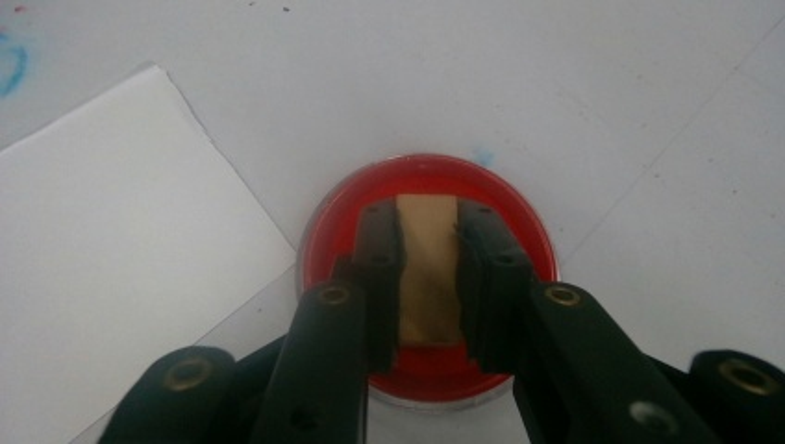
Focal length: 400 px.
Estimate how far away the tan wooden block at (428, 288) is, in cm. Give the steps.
True span ≈ 3.6 cm
Opposite edges: (426, 194), (430, 346)
Apparent span = √((430 - 426)² + (346 - 194)²) = 152 px
Depth = focal length · true span / apparent span = 400 · 3.6 / 152 = 9.5 cm
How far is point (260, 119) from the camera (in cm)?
15.5
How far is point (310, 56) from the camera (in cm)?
16.8
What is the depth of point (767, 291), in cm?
13.6
